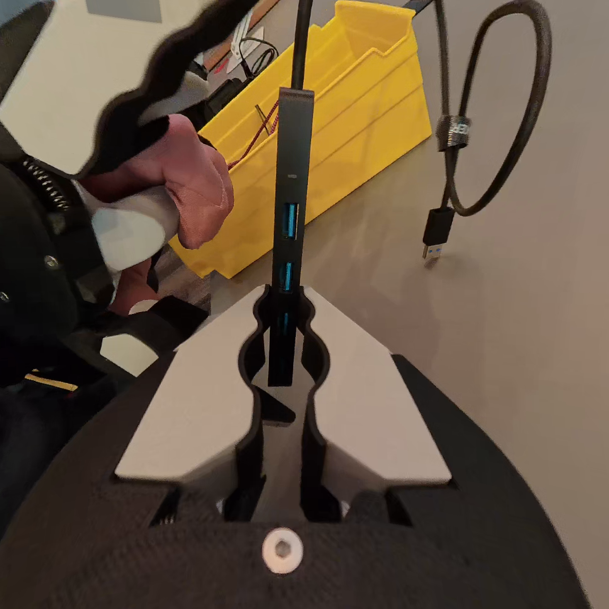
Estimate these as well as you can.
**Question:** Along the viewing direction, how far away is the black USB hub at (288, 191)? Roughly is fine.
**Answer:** Roughly 4 inches from the viewpoint.

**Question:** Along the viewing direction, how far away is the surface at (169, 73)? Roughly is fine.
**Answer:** Roughly 3 inches from the viewpoint.

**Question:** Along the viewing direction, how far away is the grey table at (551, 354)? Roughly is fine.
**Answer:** Roughly 7 inches from the viewpoint.

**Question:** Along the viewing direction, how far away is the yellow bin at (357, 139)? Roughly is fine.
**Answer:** Roughly 13 inches from the viewpoint.

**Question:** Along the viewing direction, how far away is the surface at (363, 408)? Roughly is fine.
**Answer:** Roughly 3 inches from the viewpoint.

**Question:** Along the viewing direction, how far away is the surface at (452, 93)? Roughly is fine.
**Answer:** Roughly 15 inches from the viewpoint.

